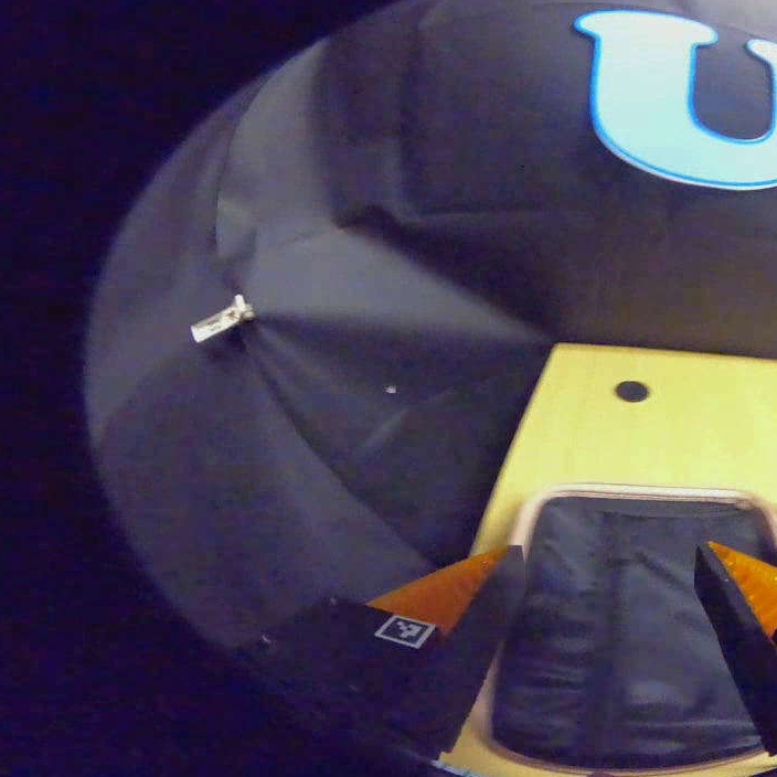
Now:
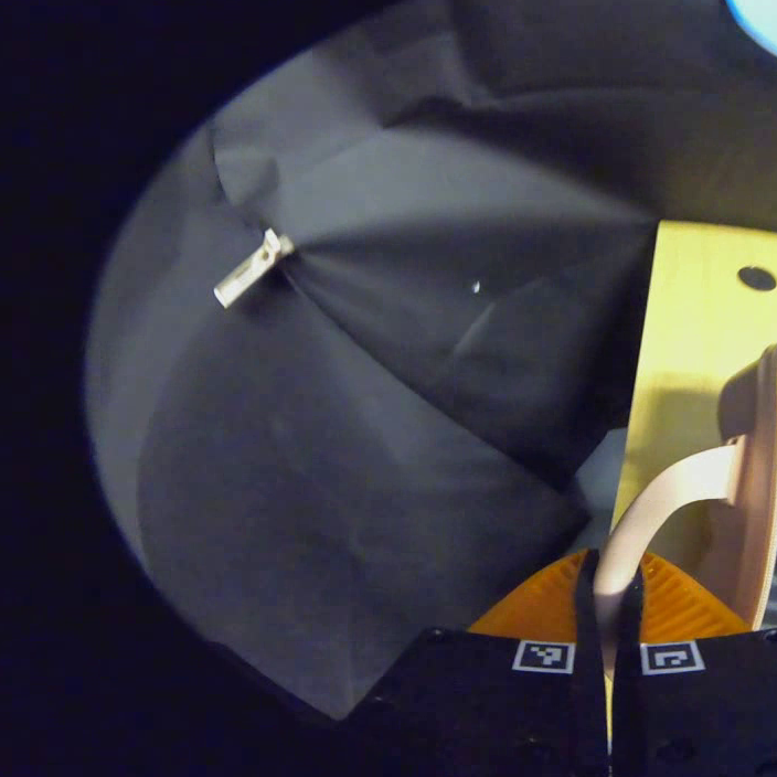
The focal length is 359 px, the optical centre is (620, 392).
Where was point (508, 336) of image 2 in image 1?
[416, 445]
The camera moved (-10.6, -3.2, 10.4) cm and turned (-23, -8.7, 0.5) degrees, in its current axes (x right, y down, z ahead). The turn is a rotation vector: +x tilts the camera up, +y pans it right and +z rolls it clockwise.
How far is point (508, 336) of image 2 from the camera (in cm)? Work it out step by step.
Match in image 1: (416, 445)
Lens distortion: too large to triangulate
Estimated depth ≈ 47.0 cm
